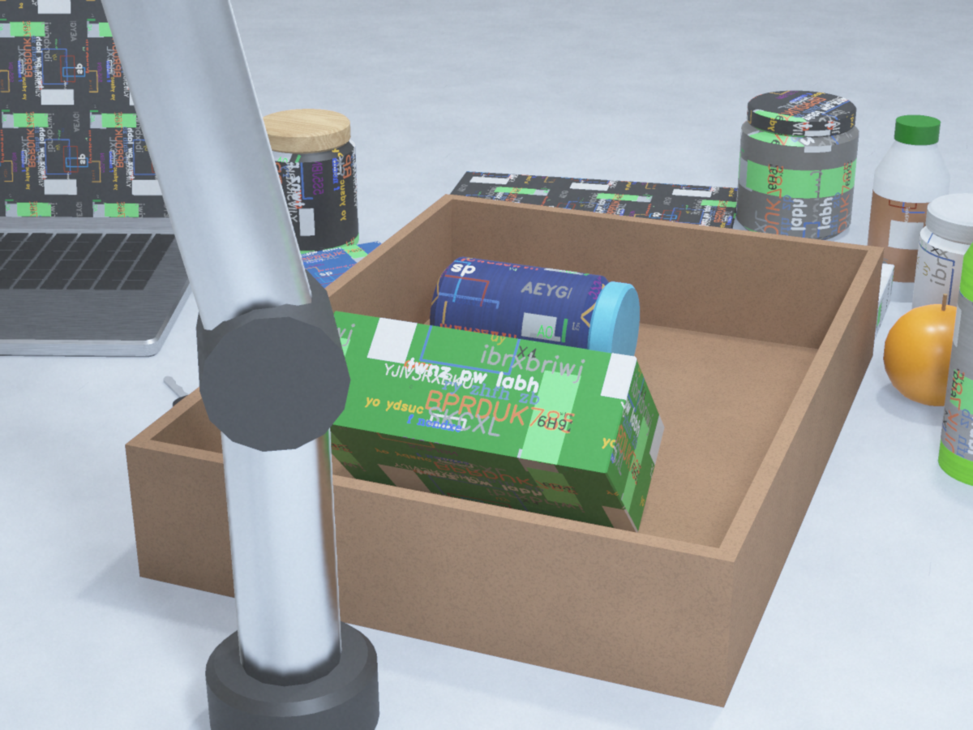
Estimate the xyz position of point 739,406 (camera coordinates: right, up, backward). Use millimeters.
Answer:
(153, -25, -974)

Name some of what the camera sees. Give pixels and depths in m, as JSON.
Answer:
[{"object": "jar", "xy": [316, 176], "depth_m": 1.172}]

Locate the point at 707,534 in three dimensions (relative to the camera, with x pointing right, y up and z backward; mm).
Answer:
(115, -88, -839)

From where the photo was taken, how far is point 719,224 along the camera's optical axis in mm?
1246

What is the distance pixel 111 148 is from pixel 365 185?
231 millimetres

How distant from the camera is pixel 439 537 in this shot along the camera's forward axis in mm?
731

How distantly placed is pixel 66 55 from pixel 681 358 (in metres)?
0.532

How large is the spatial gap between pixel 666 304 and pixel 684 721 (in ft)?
1.396

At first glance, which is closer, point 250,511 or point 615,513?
point 250,511

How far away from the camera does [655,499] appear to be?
872mm

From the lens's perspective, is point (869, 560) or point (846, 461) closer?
point (869, 560)

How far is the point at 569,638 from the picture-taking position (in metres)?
0.726

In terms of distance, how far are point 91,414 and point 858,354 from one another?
1.528 feet

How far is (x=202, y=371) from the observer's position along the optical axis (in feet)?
1.955

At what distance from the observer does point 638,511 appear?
2.733ft

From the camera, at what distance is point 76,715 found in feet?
2.322

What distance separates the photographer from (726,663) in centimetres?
70.0

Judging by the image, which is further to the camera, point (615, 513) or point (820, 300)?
point (820, 300)
